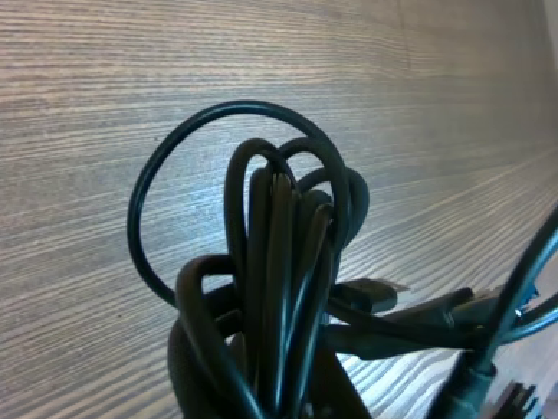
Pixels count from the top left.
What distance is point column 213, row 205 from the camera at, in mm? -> roughly 262 millimeters
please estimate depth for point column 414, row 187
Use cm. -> roughly 40.8 centimeters
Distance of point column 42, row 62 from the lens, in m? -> roughly 0.206 meters
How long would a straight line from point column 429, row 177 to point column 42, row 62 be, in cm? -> roughly 33.0 centimeters
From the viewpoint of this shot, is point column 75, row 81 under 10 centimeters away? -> no
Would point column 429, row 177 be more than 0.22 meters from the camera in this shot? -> yes
